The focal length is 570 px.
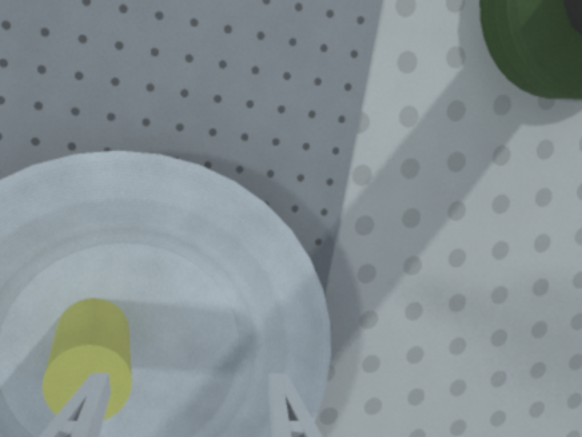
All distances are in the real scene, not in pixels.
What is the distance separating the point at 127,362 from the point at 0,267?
6.6 cm

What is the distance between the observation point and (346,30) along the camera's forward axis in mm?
244

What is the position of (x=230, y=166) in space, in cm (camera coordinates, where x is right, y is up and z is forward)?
(-2.6, 2.2, 24.2)

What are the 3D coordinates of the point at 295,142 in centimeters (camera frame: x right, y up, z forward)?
(0.2, 3.3, 24.8)

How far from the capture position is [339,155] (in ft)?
0.837

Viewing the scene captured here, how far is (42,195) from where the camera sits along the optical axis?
0.209m

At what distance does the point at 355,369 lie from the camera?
0.928ft

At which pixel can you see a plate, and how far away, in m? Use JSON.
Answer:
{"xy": [179, 302], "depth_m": 0.244}

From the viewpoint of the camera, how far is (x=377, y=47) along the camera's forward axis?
0.822 ft

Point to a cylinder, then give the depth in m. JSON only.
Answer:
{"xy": [88, 350], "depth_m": 0.190}

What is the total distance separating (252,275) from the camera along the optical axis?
0.801 ft

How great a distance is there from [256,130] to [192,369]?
11.0 centimetres

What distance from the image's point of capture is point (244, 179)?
245 millimetres

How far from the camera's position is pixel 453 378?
0.301m

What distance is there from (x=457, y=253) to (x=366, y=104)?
0.087 m
